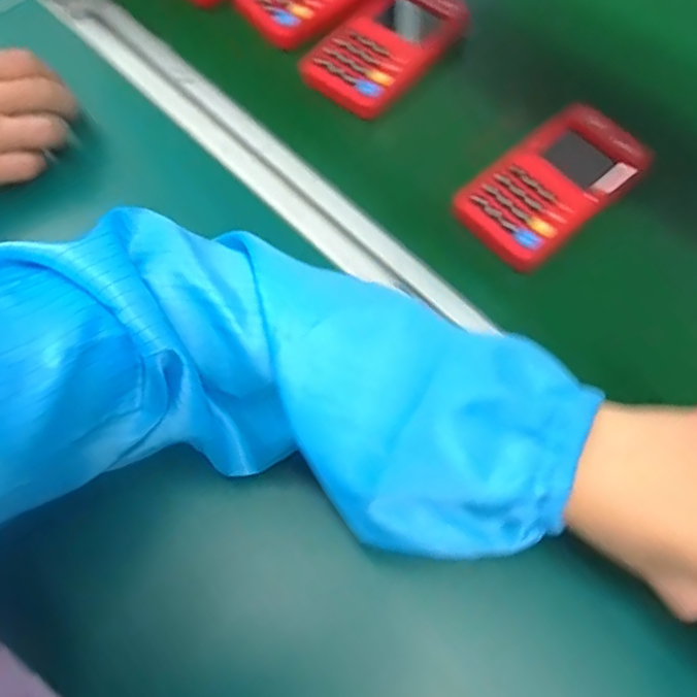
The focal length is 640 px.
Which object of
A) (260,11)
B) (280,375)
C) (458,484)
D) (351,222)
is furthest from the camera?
(260,11)

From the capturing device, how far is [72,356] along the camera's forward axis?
0.249 m

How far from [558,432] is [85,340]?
7.54 inches

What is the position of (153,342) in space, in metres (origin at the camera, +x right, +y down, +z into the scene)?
(-0.079, -0.002, 0.258)

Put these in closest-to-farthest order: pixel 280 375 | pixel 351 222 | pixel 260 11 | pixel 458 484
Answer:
1. pixel 458 484
2. pixel 280 375
3. pixel 351 222
4. pixel 260 11

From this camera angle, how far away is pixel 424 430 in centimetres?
24.9

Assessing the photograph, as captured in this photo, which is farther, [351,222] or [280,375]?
[351,222]

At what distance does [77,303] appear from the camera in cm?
26.1

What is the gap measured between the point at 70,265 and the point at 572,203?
330 mm

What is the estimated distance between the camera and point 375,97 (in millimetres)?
483

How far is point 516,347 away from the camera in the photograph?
264 mm

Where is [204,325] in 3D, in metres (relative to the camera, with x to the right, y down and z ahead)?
(-0.064, -0.010, 0.284)

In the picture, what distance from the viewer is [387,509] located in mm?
258

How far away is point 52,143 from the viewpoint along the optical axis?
0.434m

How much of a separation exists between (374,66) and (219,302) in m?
0.298

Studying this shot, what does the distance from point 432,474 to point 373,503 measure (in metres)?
0.030

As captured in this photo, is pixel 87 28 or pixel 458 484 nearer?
pixel 458 484

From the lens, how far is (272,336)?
275 mm

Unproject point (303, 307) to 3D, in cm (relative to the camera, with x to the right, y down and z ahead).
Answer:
(-2.0, -1.8, 28.1)

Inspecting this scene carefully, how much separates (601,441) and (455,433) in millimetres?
64

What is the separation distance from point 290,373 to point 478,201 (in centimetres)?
22.9

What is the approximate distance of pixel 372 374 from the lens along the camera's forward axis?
0.873ft

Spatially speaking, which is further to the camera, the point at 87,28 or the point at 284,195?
the point at 87,28
